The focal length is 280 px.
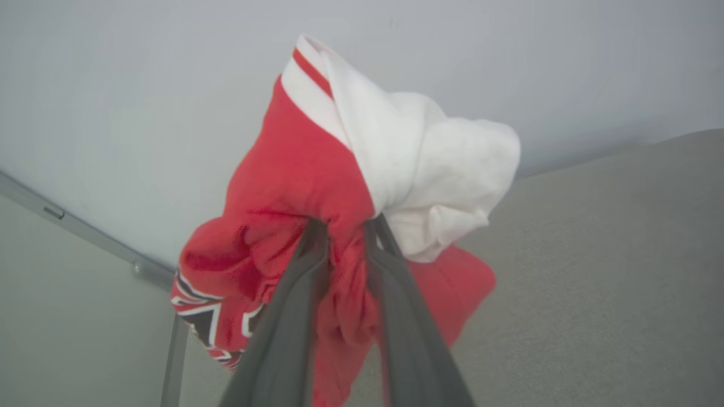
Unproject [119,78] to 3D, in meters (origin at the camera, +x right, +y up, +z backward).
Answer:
(-0.334, 0.161, -0.367)

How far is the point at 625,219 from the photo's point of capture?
1.362ft

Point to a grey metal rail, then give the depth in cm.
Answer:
(97, 237), 54.4 cm

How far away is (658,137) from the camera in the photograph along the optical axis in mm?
610

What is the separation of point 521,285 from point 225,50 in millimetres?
509

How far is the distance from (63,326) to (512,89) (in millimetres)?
874

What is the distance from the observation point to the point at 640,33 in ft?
1.367

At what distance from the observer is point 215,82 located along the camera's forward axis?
1.290ft

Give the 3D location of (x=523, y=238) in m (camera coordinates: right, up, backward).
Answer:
(0.249, -0.067, -0.415)

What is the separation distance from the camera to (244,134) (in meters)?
0.466

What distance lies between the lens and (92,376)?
0.461m

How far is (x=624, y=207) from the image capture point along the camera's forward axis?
1.407 ft

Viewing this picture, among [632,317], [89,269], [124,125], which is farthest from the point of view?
[89,269]

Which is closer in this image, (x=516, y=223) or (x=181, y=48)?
(x=181, y=48)

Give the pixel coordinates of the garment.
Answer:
[299, 186]

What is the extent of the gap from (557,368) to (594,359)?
46mm

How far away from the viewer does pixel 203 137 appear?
458 millimetres

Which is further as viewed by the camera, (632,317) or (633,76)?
(633,76)

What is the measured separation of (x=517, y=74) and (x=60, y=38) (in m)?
0.648
